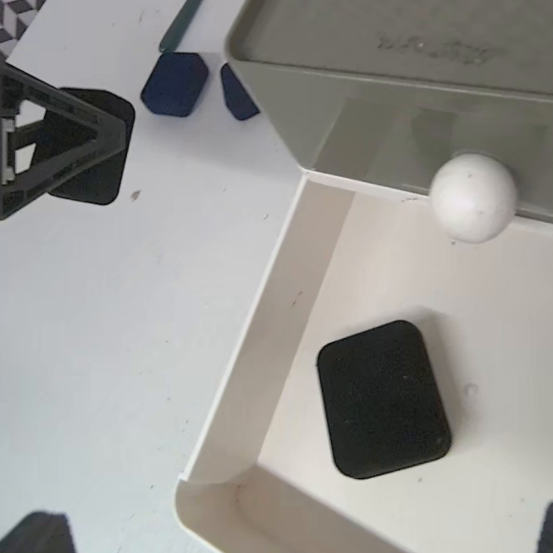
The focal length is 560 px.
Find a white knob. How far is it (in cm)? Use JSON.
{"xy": [472, 188], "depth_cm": 18.1}
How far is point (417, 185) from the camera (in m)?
0.226
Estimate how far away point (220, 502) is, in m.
0.271
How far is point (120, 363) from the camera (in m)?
0.436
